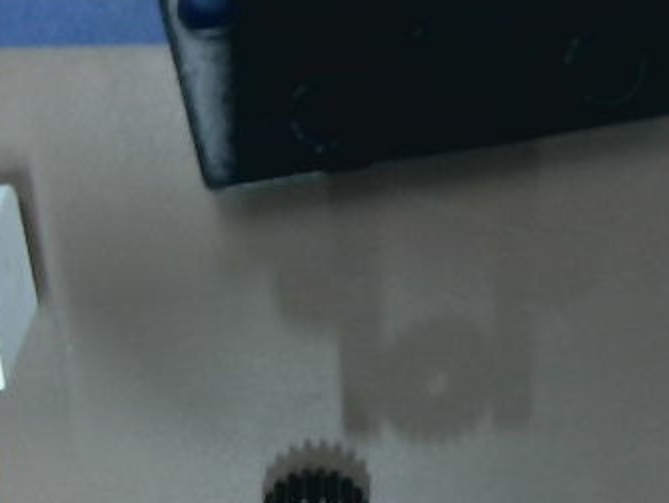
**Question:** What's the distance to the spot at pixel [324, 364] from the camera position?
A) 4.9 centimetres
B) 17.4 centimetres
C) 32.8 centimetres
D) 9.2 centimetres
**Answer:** B)

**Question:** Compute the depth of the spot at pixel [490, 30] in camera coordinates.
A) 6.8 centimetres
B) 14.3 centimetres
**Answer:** B)

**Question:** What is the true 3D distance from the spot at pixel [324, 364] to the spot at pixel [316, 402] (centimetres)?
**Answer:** 0.8 centimetres

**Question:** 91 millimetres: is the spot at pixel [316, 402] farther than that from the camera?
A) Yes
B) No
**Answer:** A)

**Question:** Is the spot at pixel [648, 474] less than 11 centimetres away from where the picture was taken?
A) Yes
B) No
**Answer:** B)

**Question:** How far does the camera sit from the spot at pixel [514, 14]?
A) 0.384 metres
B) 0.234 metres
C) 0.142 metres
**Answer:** C)

